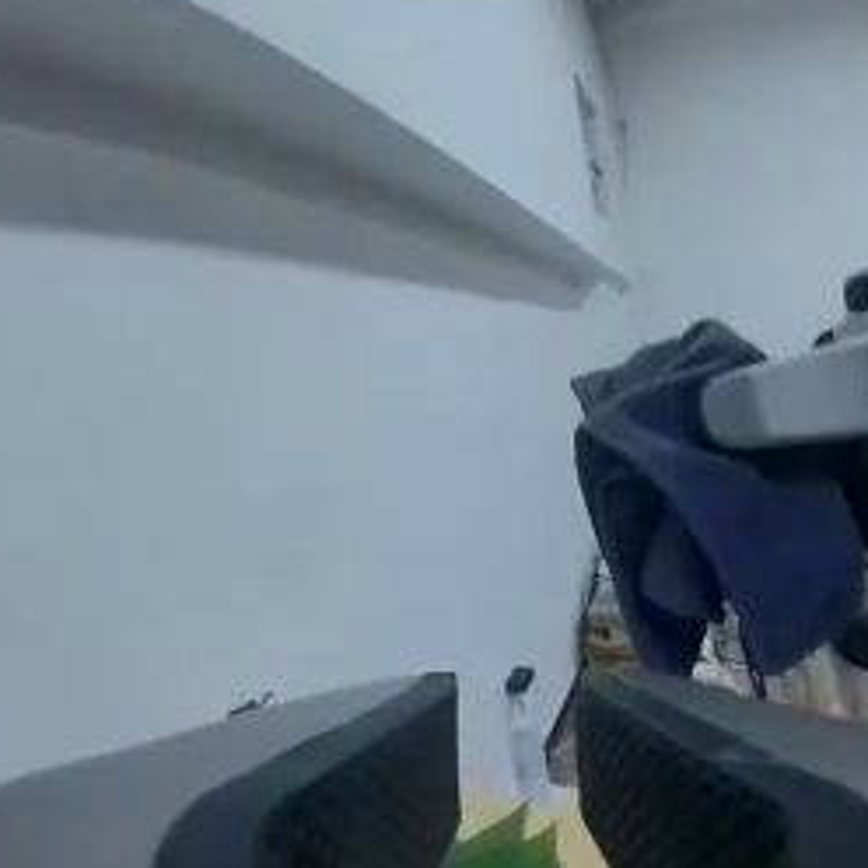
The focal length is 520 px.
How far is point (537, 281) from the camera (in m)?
1.713
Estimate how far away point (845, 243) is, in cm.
229.4
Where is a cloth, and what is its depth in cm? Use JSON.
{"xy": [701, 526], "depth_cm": 16.6}
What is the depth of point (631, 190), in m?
2.788
